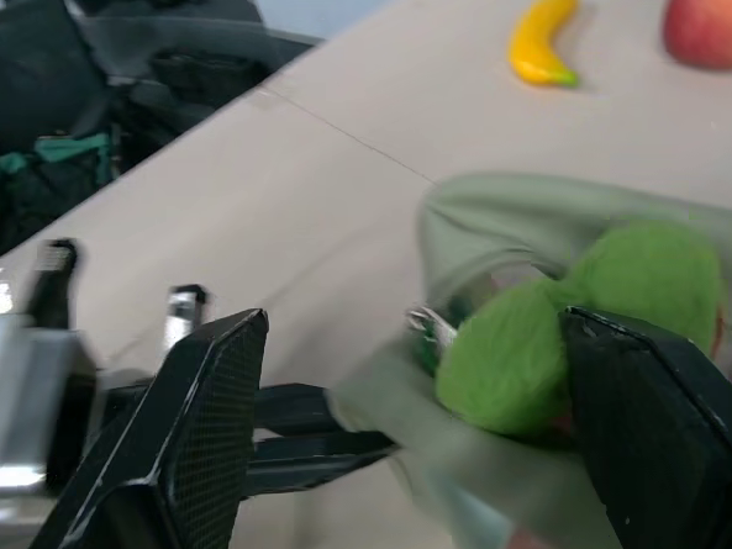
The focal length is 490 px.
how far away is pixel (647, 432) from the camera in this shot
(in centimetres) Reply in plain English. The estimated depth of pixel (647, 432) from the camera is 6.7 cm.
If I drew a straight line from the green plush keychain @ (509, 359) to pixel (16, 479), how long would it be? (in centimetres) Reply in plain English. The estimated distance from pixel (16, 479) to the green plush keychain @ (509, 359) is 12.3 cm.
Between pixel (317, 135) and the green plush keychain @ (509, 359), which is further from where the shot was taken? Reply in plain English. Between the green plush keychain @ (509, 359) and pixel (317, 135), the more distant from the lens is pixel (317, 135).
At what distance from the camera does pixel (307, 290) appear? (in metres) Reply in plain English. Pixel (307, 290) lies at roughly 0.324 m from the camera.
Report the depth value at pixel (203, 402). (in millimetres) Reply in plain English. Pixel (203, 402) lies at roughly 67 mm from the camera.
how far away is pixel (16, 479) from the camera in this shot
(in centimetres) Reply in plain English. Seen from the camera, pixel (16, 479) lies at a depth of 12.0 cm.
